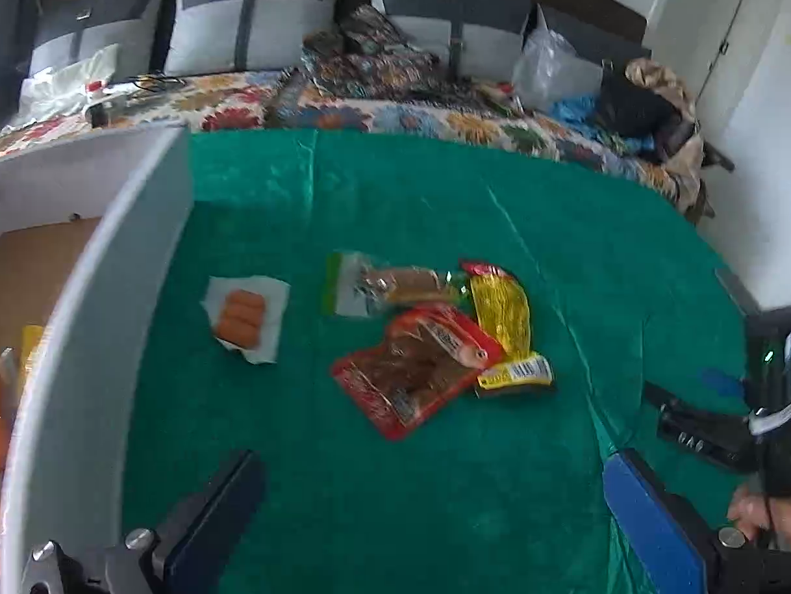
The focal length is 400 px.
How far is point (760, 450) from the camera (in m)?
0.191
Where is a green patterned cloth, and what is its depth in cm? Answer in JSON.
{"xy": [450, 580], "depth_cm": 21.7}
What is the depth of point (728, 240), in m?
1.964
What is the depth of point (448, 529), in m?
0.239
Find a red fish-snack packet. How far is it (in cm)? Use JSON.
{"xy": [432, 353], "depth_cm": 32.0}
